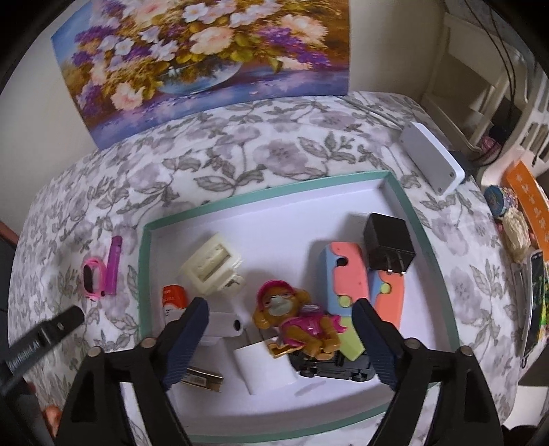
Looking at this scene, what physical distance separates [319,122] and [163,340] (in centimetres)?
34.1

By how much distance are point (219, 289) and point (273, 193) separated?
110 millimetres

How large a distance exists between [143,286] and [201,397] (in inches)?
5.00

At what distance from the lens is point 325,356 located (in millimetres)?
129

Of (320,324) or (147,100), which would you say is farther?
(147,100)

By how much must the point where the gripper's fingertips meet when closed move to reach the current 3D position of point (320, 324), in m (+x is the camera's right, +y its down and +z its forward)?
(0.029, 0.022, 0.009)

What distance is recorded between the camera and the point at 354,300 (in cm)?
15.7

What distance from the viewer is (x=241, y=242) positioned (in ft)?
0.72

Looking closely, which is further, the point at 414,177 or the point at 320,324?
the point at 414,177

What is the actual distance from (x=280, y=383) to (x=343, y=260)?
118mm

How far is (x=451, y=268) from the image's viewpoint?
189mm

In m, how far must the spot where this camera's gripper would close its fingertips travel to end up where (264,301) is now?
0.04

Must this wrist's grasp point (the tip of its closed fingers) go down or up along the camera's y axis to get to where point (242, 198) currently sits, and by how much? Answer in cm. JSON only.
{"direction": "up", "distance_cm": 8.1}

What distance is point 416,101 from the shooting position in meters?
0.38

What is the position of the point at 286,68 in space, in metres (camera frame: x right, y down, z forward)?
(0.015, -0.311, 0.285)

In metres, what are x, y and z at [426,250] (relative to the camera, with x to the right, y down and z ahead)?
(0.153, 0.009, 0.179)

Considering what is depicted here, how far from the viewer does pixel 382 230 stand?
172 mm

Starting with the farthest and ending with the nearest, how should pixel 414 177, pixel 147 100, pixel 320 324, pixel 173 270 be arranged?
1. pixel 147 100
2. pixel 414 177
3. pixel 173 270
4. pixel 320 324

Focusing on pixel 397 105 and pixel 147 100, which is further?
pixel 397 105

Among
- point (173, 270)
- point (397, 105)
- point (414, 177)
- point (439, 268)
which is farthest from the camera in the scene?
point (397, 105)

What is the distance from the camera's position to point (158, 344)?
6.6 centimetres

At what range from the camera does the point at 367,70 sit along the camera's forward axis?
330 millimetres

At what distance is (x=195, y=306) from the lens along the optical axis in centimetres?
9.3

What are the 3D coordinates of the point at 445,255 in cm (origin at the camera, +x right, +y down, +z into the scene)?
(20.2, 1.7, 19.6)

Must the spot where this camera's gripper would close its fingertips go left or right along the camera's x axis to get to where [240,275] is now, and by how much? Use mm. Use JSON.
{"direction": "left", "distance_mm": 38}

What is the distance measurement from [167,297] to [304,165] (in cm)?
22.2

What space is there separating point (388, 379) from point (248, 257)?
17.1 cm
